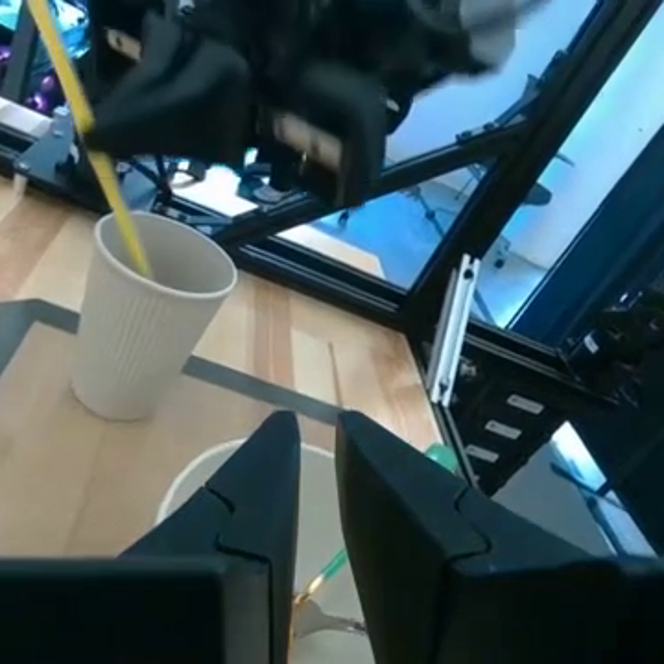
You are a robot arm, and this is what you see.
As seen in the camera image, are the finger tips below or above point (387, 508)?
Above.
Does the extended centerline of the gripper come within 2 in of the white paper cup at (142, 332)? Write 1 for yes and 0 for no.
0
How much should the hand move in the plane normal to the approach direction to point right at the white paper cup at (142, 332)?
Left 8.1 cm, then down 5.7 cm.
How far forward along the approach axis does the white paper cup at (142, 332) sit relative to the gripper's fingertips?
Approx. 22.3 cm.
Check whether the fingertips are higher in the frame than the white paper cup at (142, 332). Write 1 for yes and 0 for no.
0.
